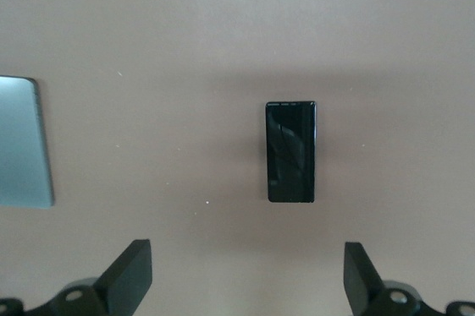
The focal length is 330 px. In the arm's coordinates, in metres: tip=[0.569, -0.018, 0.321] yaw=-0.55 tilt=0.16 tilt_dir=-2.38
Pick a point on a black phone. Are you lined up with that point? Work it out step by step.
Black phone: pixel (290, 120)
Where the gripper would land: (272, 113)
Error right in the picture ~ 0.027 m
Error up in the picture ~ -0.009 m
Picture right, in the arm's axes = (cos(yaw), sin(yaw)) = (cos(-0.55), sin(-0.55)) = (0.853, -0.523)
Picture up, in the arm's axes = (-sin(yaw), cos(yaw)) = (0.523, 0.853)
Move = error right * picture right + error up * picture up = 0.027 * (0.853, -0.523) + (-0.009) * (0.523, 0.853) = (0.018, -0.022) m
Goal = tip + move = (0.569, -0.018) + (0.018, -0.022) = (0.587, -0.040) m
Length of the move = sqrt(0.018**2 + (-0.022)**2) = 0.028 m
Lined up (within 0.02 m)? 0.028 >= 0.02, so no
